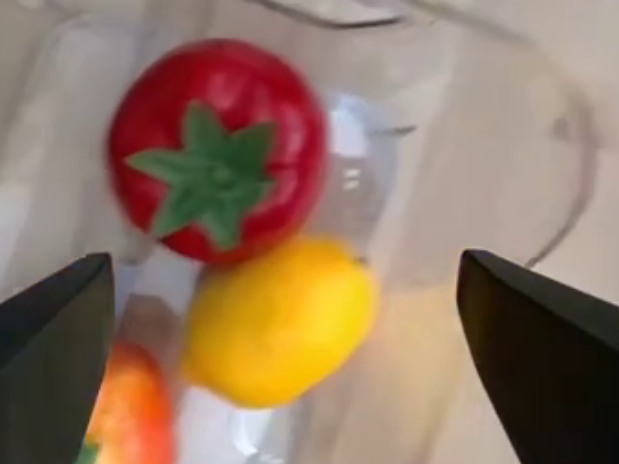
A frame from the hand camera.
Straight-line range from the fingertips to the tray at (506, 66): 0.165 m.
The hand-frame displacement from the fingertips to the tomato at (216, 148) is 0.015 m left, 0.006 m up and 0.058 m forward.
From the fingertips, the distance to the yellow fruit at (276, 318) comes to 0.077 m.
